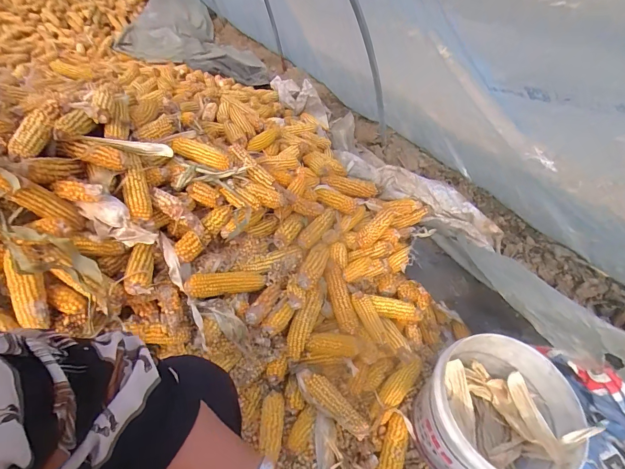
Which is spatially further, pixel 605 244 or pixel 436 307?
pixel 605 244

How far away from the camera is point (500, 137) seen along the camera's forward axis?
5.328 ft

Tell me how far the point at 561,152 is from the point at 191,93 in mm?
1676

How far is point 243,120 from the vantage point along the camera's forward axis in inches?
46.13

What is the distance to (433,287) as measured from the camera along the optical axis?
101.2 cm

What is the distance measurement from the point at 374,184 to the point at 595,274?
0.754 metres

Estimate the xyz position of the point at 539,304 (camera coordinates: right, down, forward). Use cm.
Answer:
(54.8, 17.0, 84.3)

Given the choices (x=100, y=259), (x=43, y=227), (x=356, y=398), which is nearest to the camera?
(x=43, y=227)

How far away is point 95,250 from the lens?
69.7cm

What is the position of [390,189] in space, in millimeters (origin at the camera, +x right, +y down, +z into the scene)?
(270, -155, 1201)

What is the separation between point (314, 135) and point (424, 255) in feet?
2.314

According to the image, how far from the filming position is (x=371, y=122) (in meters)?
1.810

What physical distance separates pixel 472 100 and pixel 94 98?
158.0 cm

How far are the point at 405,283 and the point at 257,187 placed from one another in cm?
49.1

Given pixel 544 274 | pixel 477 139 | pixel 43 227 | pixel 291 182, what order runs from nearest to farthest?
1. pixel 43 227
2. pixel 291 182
3. pixel 544 274
4. pixel 477 139

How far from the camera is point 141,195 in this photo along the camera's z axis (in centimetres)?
70.4

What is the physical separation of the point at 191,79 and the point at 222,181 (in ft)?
3.248

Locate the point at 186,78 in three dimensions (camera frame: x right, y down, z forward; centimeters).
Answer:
(-56.2, -69.5, 155.6)

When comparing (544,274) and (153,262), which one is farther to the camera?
(544,274)

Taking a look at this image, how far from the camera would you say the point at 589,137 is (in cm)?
161.9

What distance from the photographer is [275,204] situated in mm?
884

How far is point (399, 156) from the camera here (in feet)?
5.056

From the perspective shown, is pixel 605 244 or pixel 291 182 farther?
pixel 605 244
